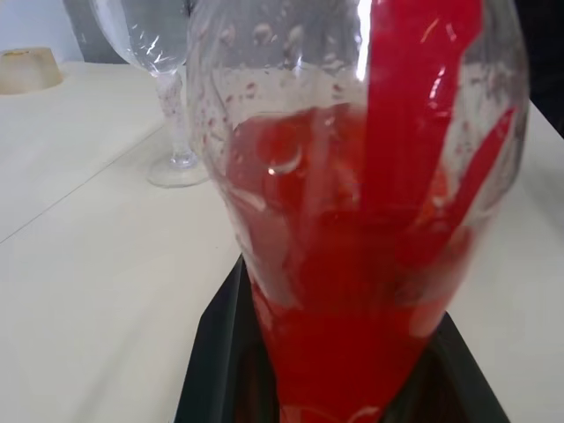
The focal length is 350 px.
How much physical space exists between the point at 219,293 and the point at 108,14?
0.224m

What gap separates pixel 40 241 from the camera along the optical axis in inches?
9.27

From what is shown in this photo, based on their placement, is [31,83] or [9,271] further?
[31,83]

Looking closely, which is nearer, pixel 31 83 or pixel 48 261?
pixel 48 261

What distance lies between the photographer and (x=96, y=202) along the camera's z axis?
0.893 ft

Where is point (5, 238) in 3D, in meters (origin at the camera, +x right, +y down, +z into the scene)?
(-0.193, 0.017, 0.239)

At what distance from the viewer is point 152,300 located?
18.9 cm

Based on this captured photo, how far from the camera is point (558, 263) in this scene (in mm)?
192

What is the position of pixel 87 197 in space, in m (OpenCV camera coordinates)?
(-0.156, -0.013, 0.277)

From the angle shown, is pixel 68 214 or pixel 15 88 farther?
pixel 15 88

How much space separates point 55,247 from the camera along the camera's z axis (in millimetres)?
230

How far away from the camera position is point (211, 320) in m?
0.065

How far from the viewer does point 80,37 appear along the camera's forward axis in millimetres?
717

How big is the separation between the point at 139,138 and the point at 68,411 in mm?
281

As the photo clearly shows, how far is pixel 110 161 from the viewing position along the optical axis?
0.327 meters

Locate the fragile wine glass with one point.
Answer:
[168, 98]

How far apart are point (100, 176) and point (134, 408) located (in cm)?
22.0

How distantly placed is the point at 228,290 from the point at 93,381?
4.97 inches
